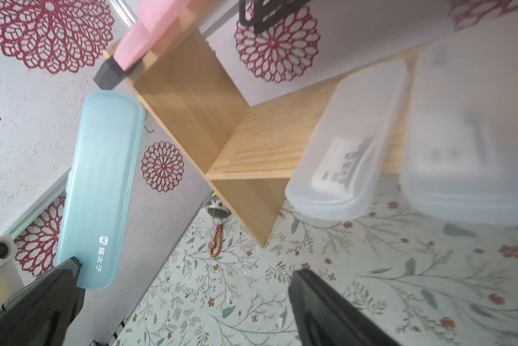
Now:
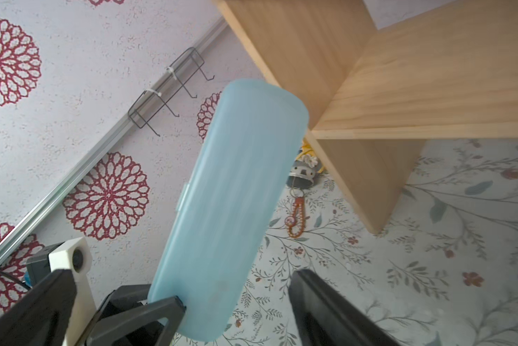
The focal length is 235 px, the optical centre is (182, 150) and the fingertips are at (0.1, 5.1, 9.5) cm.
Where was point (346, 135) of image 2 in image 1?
[223, 177]
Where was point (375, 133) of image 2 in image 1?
[235, 176]
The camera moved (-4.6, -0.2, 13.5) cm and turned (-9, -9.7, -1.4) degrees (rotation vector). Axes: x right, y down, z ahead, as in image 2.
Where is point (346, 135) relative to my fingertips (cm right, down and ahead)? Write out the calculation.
In image 1: (223, 177)
Lens distortion: small
Without the rotation = (223, 177) rotated by (9, 9.7, 1.4) degrees = (265, 142)
Parallax in x = 265 − 346 = -81 px
Pixels from centre = 265 − 182 = 83 px
Depth = (focal length × move right − pixels from centre × move ahead) ÷ parallax = (235 × (-4.6) − 83 × 13.5) ÷ (-81) = (-1081 − 1120.5) ÷ (-81) = -2201.5 ÷ (-81) = 27.2 cm
Right of the camera ≈ 19.1 cm
Down from the camera ≈ -1.5 cm
Offset = (right, down, depth) − fingertips = (19.1, -1.5, 27.2) − (0.1, 5.1, 9.5) = (19.0, -6.6, 17.7) cm
Is that point where the fingertips would close? no
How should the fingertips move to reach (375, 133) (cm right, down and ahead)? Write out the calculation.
In image 1: (235, 176)
Lens distortion: small
Without the rotation = (235, 176) rotated by (9, 9.7, 1.4) degrees = (278, 141)
Parallax in x = 278 − 375 = -97 px
Pixels from centre = 278 − 182 = 96 px
Depth = (focal length × move right − pixels from centre × move ahead) ÷ parallax = (235 × (-4.6) − 96 × 13.5) ÷ (-97) = (-1081 − 1296) ÷ (-97) = -2377 ÷ (-97) = 24.5 cm
Right of the camera ≈ 20.3 cm
Down from the camera ≈ -1.6 cm
Offset = (right, down, depth) − fingertips = (20.3, -1.6, 24.5) − (0.1, 5.1, 9.5) = (20.2, -6.7, 15.0) cm
Is that point where the fingertips would close? no
